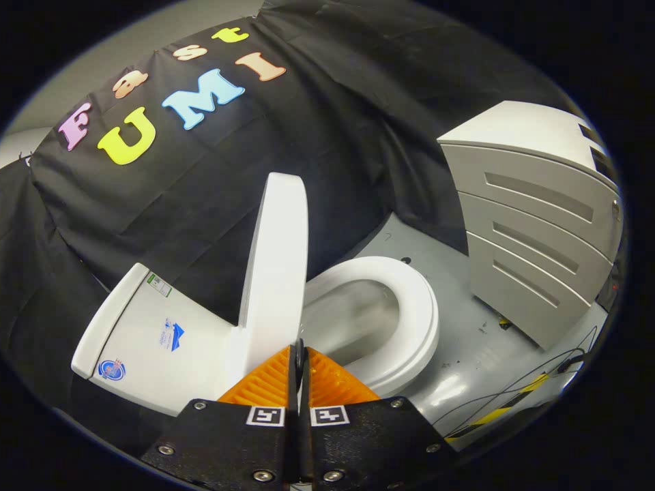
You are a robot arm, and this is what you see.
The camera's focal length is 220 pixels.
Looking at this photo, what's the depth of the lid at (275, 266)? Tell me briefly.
Somewhere near 13.8 cm.
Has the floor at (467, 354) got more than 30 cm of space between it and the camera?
yes
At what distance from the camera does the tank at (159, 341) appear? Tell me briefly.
29.0 cm.
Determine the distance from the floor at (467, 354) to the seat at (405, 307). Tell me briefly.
About 46.3 cm apart.
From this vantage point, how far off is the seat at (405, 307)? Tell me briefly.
About 31.1 cm from the camera.
